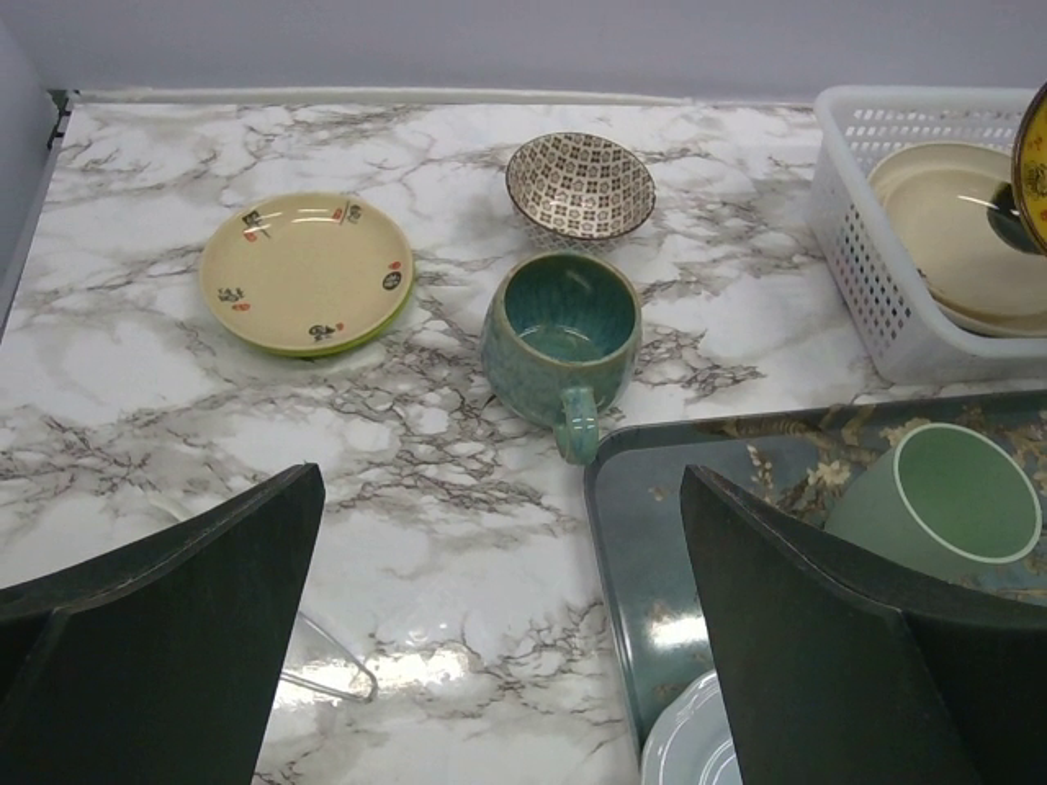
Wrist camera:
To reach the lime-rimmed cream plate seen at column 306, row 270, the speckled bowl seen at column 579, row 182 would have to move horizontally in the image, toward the left.
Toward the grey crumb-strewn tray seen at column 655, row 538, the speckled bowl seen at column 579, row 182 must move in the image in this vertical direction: down.
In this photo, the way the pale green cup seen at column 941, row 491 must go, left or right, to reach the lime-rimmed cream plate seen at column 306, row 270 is left.
